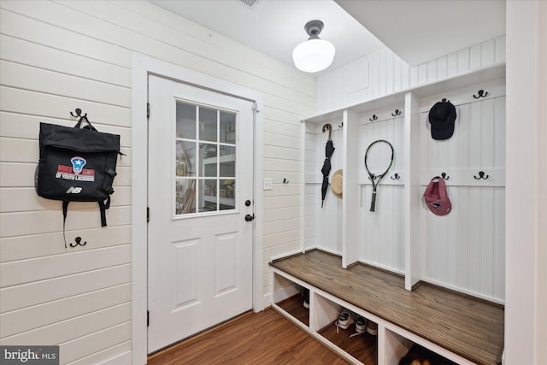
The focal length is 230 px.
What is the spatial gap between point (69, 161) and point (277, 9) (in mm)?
1843

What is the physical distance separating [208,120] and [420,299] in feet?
7.38

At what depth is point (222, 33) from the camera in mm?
2104

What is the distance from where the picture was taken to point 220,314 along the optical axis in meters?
2.12

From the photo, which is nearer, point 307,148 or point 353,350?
point 353,350

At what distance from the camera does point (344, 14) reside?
71.7 inches

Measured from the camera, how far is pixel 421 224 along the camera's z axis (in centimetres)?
195

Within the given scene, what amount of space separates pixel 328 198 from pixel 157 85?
207 cm

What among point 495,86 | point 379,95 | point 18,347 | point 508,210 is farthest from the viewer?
point 379,95

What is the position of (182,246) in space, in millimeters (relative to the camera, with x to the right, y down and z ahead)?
(-768, 541, 1915)

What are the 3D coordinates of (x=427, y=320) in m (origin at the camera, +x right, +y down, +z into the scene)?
(0.99, 0.88, 1.45)

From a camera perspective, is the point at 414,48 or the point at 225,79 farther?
the point at 225,79

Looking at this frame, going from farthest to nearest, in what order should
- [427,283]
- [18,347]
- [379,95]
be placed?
[379,95]
[427,283]
[18,347]

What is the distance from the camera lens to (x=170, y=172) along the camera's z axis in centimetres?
185

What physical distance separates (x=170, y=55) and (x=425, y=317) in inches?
105

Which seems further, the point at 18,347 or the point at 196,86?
the point at 196,86

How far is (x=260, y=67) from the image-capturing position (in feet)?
7.84

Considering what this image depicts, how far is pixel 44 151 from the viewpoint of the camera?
4.38 feet

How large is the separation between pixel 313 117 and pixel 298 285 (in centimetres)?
198

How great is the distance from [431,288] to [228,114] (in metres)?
2.33

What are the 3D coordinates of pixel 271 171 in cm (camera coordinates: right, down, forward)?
(-2, -12, 246)

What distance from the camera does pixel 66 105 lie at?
143cm

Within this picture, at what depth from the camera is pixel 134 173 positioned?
5.41 ft
